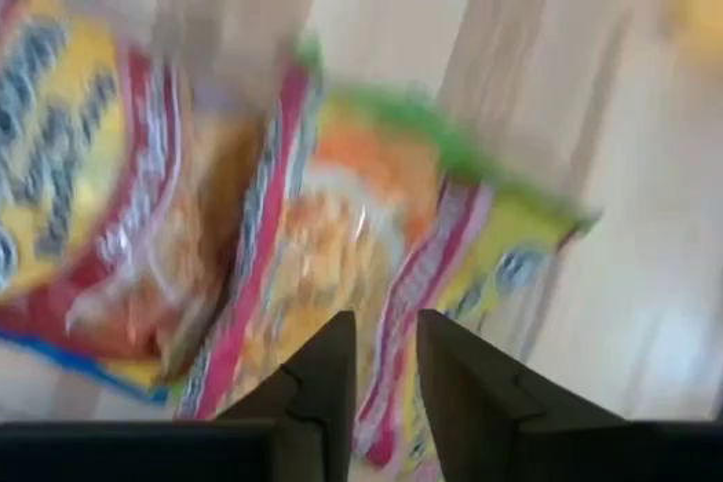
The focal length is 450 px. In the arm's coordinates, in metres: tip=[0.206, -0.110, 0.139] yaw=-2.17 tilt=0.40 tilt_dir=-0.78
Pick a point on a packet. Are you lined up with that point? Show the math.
Packet: pixel (75, 240)
Where the gripper would land: (350, 296)
Gap right in the picture ≈ -0.098 m
Gap up in the picture ≈ 0.025 m
Picture right, in the arm's axes = (cos(yaw), sin(yaw)) = (cos(-2.17), sin(-2.17)) = (-0.564, -0.826)
Picture up, in the arm's axes = (-sin(yaw), cos(yaw)) = (0.826, -0.564)
Move = gap right · picture right + gap up · picture up = -0.098 · (-0.564, -0.826) + 0.025 · (0.826, -0.564) = (0.076, 0.067) m
Target = tip + move = (0.206, -0.110) + (0.076, 0.067) = (0.282, -0.043) m
Length of the move = √(0.076² + 0.067²) = 0.101 m
Lined up (within 0.02 m)? 0.101 ≥ 0.02, so no
